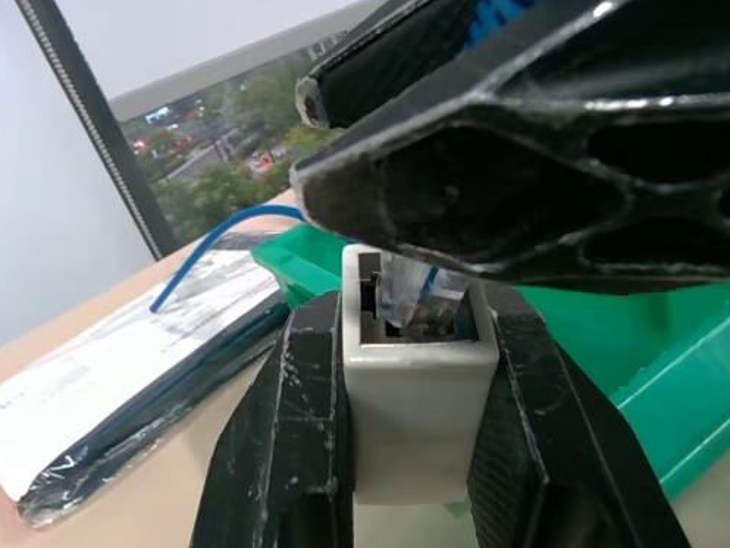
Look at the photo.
1. I'd like to know which is nearer the camera: point column 447, row 444 or point column 322, row 279.
point column 447, row 444
2. Say which is more distant from the camera: the white coupler @ column 414, row 387 or point column 24, row 438.
point column 24, row 438
3. What is the Euclidean distance between point column 479, row 457 and the white coupler @ column 414, row 387?
14 mm
4. Point column 282, row 309 vs point column 394, row 441: is the first one nearer the camera? Write 1 for yes and 0 for no.
0
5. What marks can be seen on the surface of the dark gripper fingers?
Scratches and worn edges
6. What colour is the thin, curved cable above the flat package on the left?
The thin cable is blue.
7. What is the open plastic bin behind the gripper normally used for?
Holding or storing small parts
